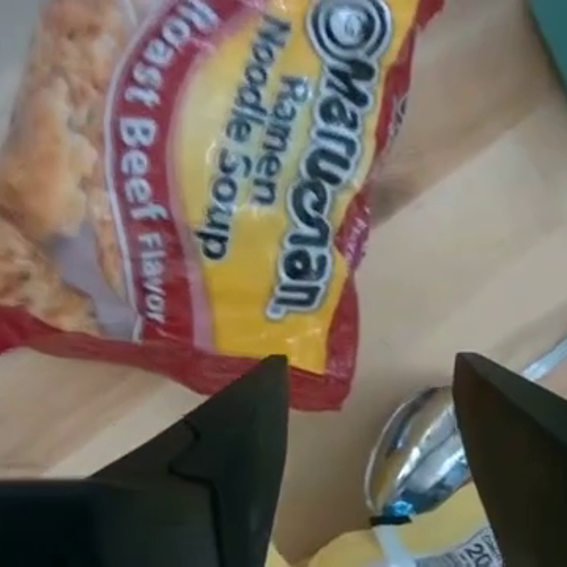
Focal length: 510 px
Using top-left origin pixel coordinates, which of the metal spoon located at (416,449) or the red Maruchan ramen packet located at (188,174) has the maximum vertical coordinate? Format: JSON
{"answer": "the metal spoon"}
In the camera image, if the gripper moves a little to the left, is it moving toward or away from the red Maruchan ramen packet located at (188,174)? Format: JSON
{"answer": "toward"}
If the right half of the photo were blacked out, could you still see the red Maruchan ramen packet located at (188,174)? Format: JSON
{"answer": "yes"}
If the items were listed from top to bottom as they appear in the image, would the red Maruchan ramen packet located at (188,174) come before the metal spoon located at (416,449)? Format: JSON
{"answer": "yes"}
